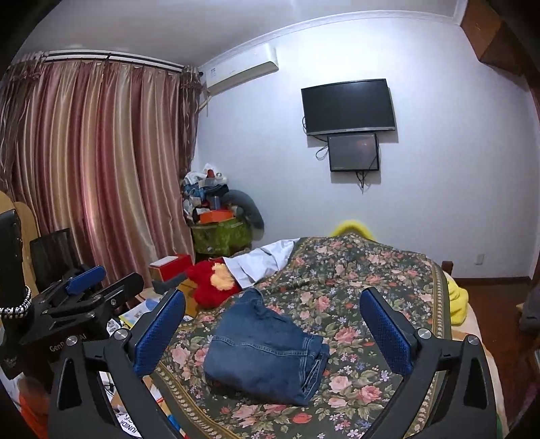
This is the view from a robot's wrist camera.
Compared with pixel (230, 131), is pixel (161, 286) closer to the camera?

Yes.

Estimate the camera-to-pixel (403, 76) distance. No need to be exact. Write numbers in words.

One hundred nine centimetres.

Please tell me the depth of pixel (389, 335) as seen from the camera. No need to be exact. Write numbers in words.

Eight centimetres.

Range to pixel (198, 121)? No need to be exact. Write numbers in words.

Two hundred twenty-one centimetres.

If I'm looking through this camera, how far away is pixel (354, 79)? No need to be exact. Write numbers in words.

One hundred thirty-one centimetres.

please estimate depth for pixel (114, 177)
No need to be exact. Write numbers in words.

One hundred thirty-four centimetres.

